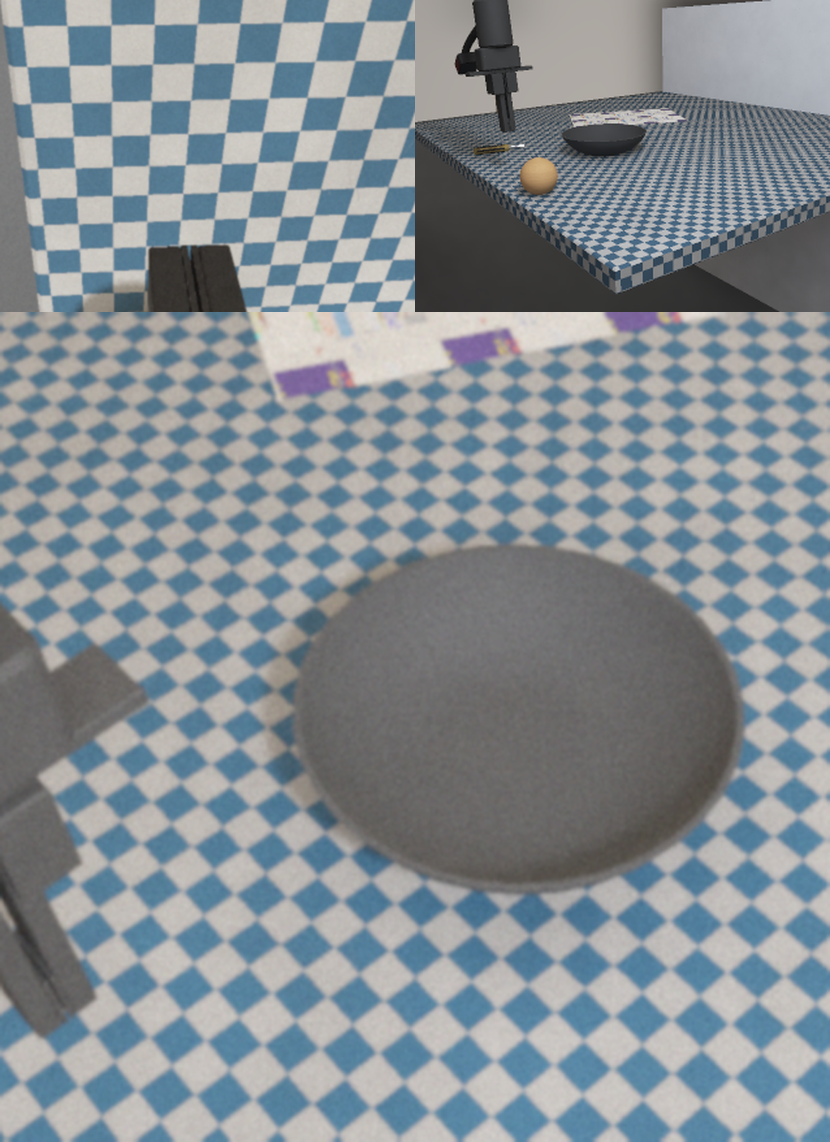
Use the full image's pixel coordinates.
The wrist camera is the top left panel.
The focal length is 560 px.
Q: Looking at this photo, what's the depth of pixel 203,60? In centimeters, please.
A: about 19.5cm
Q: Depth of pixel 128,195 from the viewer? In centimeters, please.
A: about 22.3cm
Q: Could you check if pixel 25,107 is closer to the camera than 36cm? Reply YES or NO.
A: YES
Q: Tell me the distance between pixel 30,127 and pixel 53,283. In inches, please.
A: about 3.2in
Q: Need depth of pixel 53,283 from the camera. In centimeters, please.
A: about 24.4cm
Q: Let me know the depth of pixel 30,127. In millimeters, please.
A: about 197mm
